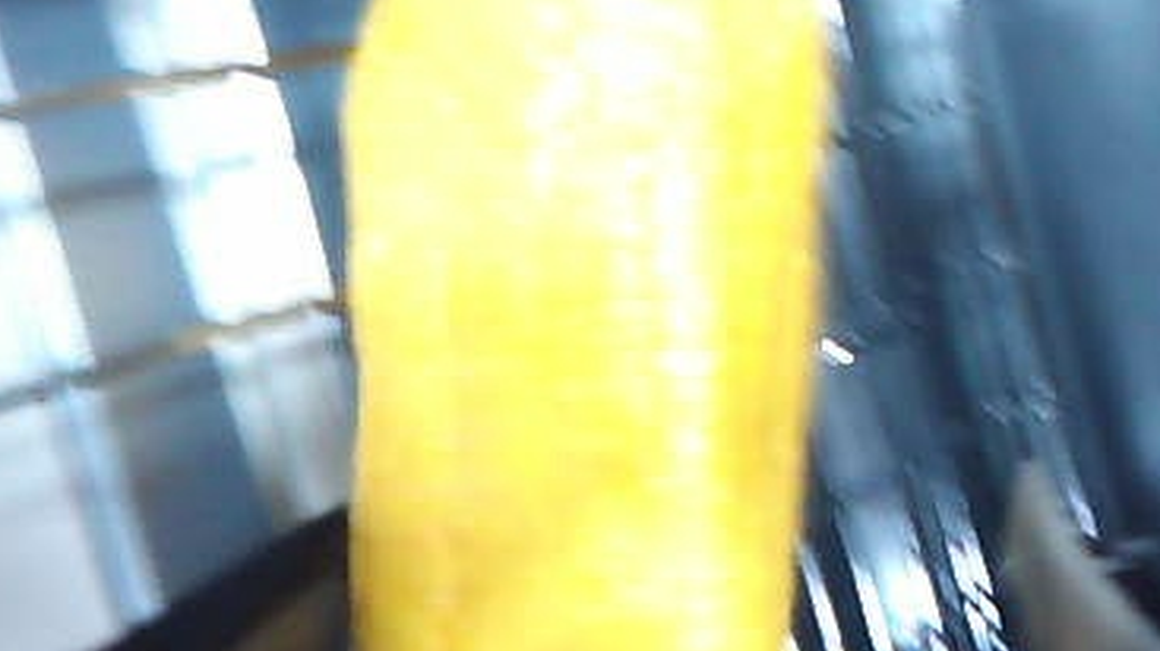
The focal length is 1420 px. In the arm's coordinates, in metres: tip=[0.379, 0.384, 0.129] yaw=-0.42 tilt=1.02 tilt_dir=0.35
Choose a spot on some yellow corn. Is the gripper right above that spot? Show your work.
Yellow corn: at (586, 406)
Where the gripper would land: (713, 612)
Offset right in the picture ≈ -0.020 m
Offset up in the picture ≈ 0.015 m
Picture right, in the arm's axes = (cos(yaw), sin(yaw)) = (cos(-0.42), sin(-0.42)) = (0.913, -0.408)
Picture up, in the arm's axes = (-sin(yaw), cos(yaw)) = (0.408, 0.913)
Move = offset right × picture right + offset up × picture up = -0.020 × (0.913, -0.408) + 0.015 × (0.408, 0.913) = (-0.012, 0.022) m
Goal = tip + move = (0.379, 0.384) + (-0.012, 0.022) = (0.367, 0.406) m
Length of the move = √((-0.012)² + 0.022²) = 0.025 m
Lined up (within 0.02 m)? 0.025 ≥ 0.02, so no
